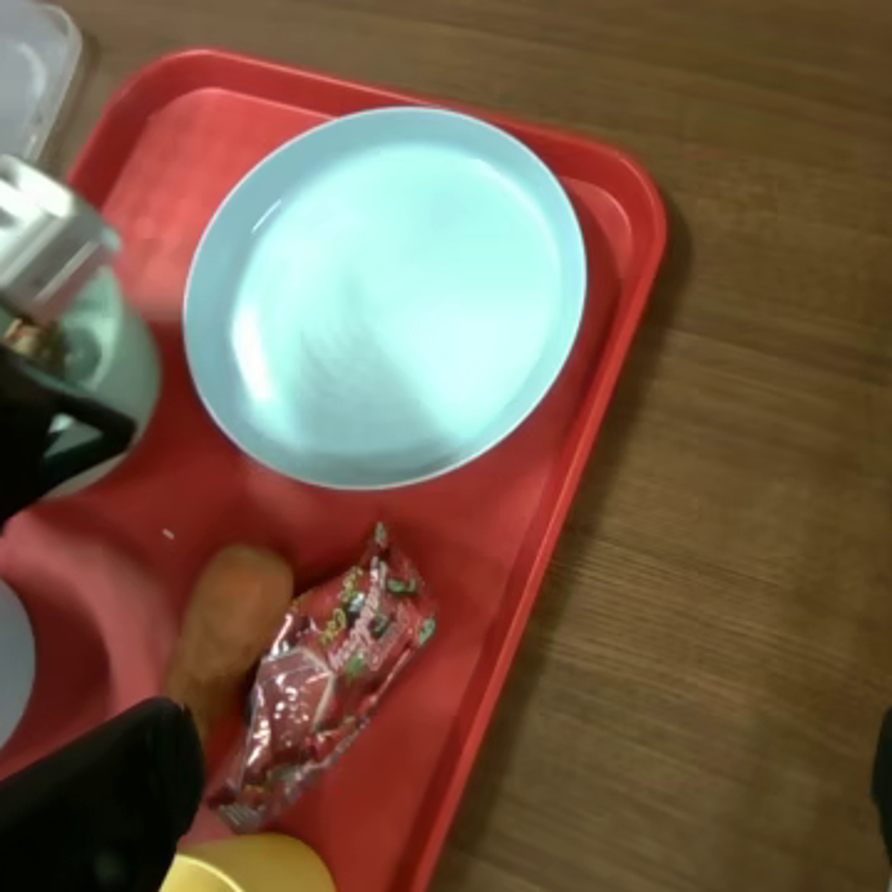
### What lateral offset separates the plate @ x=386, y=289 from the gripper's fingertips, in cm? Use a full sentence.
Centering the tool tip on the plate @ x=386, y=289 calls for a sideways translation of 7.0 centimetres to the left.

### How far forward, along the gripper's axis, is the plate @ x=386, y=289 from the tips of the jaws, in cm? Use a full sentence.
Looking down the gripper's axis, the fingertips are behind the plate @ x=386, y=289 by 30.1 centimetres.

